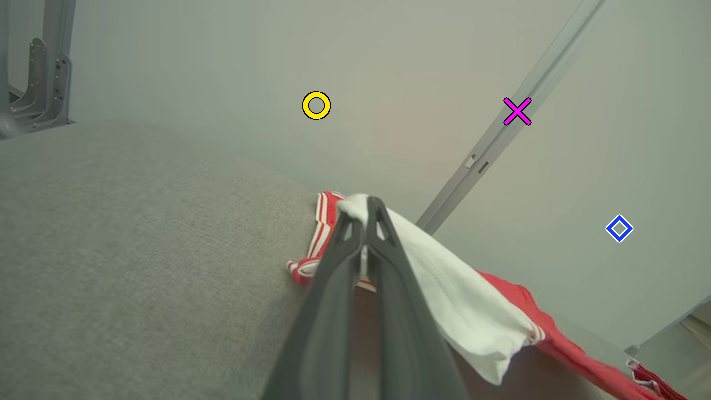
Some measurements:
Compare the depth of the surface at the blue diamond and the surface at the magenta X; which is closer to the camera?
surface at the magenta X
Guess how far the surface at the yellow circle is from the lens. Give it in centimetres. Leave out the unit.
63.4
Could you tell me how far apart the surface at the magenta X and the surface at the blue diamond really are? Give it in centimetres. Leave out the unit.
49.3
